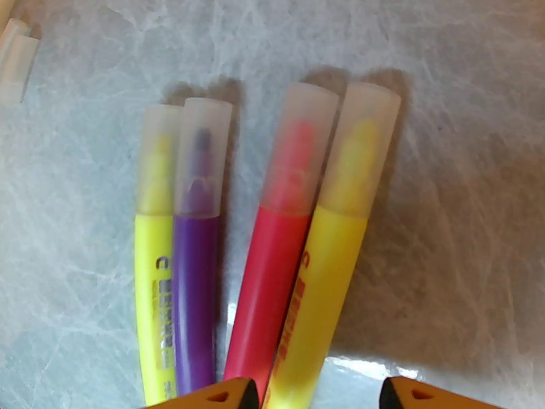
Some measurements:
Looking at a see-through print of this image from the printed side, is the yellow pen located at 369,106 to the left or right of the purple pen located at 204,131?
Answer: Right
To pan the camera from the pen cap located at 295,168 toward the purple pen located at 204,131, which way should it not turn, right or left?
Answer: Right
Trimming the image from the top edge downward, which of the pen cap located at 295,168 or the yellow pen located at 369,106 stays visible longer?
Answer: The pen cap
